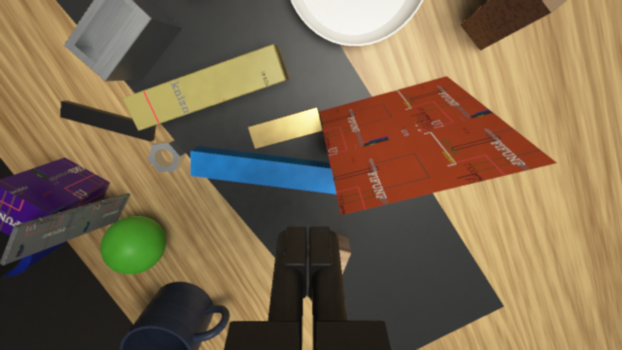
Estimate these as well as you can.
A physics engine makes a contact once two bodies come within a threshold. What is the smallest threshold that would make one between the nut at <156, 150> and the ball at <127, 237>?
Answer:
5.8 centimetres
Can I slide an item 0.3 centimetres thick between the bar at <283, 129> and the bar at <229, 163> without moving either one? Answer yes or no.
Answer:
yes
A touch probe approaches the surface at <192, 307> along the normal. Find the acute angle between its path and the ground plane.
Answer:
0 degrees
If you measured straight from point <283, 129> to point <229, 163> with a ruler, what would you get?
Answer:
6.9 centimetres
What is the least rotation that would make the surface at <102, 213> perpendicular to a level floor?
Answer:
15 degrees
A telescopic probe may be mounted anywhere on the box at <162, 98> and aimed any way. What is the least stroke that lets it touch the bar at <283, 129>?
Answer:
3.4 centimetres
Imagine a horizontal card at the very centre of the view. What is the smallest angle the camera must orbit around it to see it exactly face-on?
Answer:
18 degrees
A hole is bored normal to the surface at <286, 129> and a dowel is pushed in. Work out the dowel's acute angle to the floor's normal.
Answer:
0 degrees
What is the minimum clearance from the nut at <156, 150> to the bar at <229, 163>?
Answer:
1.5 centimetres
